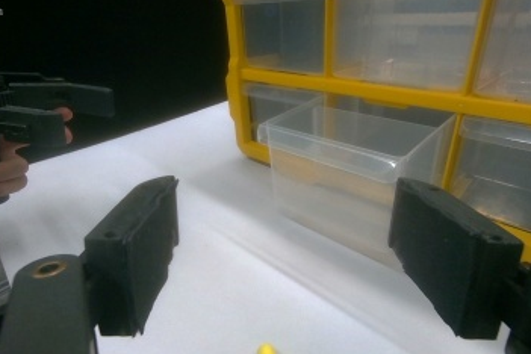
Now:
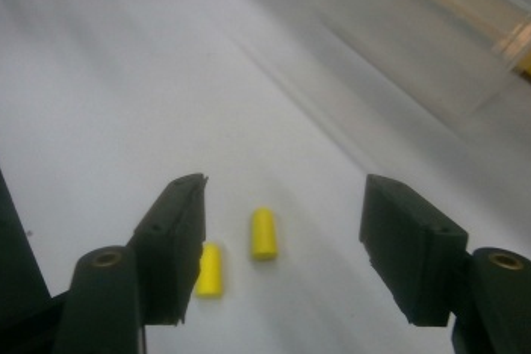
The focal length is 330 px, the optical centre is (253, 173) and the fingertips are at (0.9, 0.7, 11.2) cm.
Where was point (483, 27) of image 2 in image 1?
[384, 200]
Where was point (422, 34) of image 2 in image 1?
[352, 211]
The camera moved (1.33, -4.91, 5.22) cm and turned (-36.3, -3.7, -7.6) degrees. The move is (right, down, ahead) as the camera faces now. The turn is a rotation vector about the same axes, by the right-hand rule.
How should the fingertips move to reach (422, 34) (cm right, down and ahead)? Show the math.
In image 1: (352, 211)
Lens distortion: small
Corrected for the turn = (352, 211) rotated by (36.3, 3.7, 7.6) degrees = (400, 1)
Parallax in y = 1 - 34 = -33 px
Pixels from centre = 1 - 173 = -172 px
Depth = (focal length * move down - pixels from centre * move ahead) / parallax = (330 * (-4.91) - (-172) * 5.22) / (-33) = (-1620.3 - (-897.84)) / (-33) = -722.46 / (-33) = 21.9 cm
Right of the camera ≈ 11.3 cm
Down from the camera ≈ -9.4 cm
From the fingertips = (right, down, depth) - fingertips = (11.3, -9.4, 21.9) - (0.9, 0.7, 11.2) = (10.4, -10.1, 10.7) cm
Is that point where the fingertips would close? no
